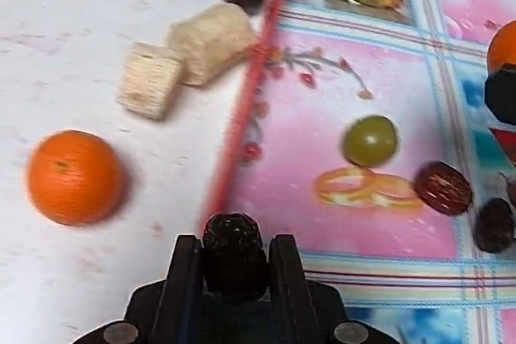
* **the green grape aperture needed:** 3 cm
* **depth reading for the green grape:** 19 cm
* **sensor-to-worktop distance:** 29 cm
